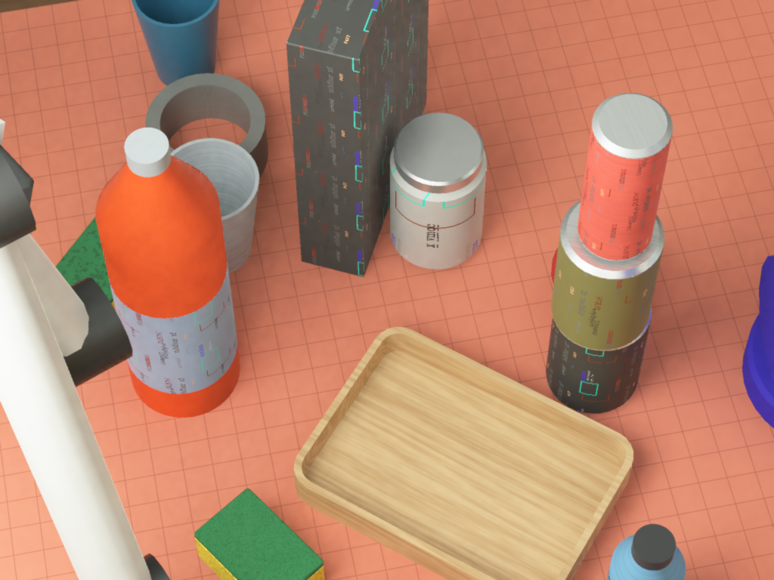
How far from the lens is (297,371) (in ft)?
5.511

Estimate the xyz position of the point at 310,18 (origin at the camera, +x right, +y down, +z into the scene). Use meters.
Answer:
(-0.055, -0.194, 1.495)

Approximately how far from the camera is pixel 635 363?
63.34 inches

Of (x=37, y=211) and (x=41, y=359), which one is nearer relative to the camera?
(x=41, y=359)

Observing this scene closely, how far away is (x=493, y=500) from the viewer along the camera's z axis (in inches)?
63.66

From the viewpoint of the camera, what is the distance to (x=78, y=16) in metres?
1.869

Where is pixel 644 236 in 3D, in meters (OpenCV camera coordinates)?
(0.179, -0.037, 1.454)

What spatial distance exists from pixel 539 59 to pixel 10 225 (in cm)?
76.3

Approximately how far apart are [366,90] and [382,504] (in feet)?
1.060

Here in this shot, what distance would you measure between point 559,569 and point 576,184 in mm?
355

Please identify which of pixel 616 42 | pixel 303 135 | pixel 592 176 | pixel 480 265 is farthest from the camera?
pixel 616 42

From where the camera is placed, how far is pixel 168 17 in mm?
1819

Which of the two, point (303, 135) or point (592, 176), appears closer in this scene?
point (592, 176)

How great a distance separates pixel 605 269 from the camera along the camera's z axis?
1.470 meters

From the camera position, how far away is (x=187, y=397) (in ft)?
5.350

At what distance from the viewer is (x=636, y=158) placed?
4.470 ft

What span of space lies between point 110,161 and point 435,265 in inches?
11.73
